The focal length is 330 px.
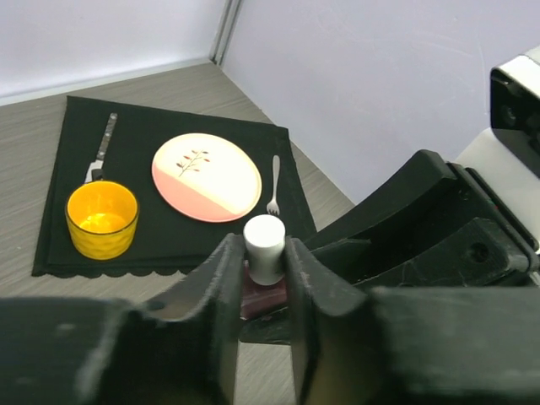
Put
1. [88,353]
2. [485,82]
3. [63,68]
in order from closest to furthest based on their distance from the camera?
1. [88,353]
2. [485,82]
3. [63,68]

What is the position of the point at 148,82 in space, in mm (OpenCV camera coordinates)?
(-272, -272, 735)

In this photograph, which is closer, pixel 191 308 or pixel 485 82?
pixel 191 308

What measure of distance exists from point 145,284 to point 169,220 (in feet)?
0.372

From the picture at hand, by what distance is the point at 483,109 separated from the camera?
56.6cm

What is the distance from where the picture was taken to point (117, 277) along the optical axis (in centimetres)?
48.0

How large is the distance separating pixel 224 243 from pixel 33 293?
1.406ft

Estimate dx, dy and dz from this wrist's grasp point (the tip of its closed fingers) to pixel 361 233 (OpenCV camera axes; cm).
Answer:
(4.8, -0.4, 1.5)

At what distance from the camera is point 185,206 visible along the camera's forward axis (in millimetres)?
574

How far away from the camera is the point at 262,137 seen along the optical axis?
0.761 meters

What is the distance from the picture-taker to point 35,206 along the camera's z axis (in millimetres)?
490

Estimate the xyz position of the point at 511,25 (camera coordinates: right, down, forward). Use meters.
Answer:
(0.366, -0.271, 0.499)

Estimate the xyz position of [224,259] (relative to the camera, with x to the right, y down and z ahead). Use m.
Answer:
(-0.016, 0.018, 0.110)

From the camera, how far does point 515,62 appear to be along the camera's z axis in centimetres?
12.3

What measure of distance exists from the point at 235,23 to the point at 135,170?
0.487m

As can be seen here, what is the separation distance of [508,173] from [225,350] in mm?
143

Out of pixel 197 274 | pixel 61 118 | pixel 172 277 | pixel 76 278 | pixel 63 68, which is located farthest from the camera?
pixel 63 68

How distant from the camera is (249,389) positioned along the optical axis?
464 mm

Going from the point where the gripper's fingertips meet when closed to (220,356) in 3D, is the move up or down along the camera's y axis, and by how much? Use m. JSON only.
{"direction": "down", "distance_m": 0.020}

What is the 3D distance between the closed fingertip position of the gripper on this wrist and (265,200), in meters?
0.512

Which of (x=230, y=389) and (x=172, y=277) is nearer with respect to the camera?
(x=230, y=389)

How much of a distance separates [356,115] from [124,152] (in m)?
0.480

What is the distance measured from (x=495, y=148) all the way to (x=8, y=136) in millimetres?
662

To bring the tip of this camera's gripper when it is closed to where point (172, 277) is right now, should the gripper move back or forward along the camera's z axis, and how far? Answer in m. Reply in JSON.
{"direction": "forward", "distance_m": 0.363}

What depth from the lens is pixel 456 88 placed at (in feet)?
1.898

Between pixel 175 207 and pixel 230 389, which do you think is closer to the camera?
pixel 230 389

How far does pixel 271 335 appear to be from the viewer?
0.517ft
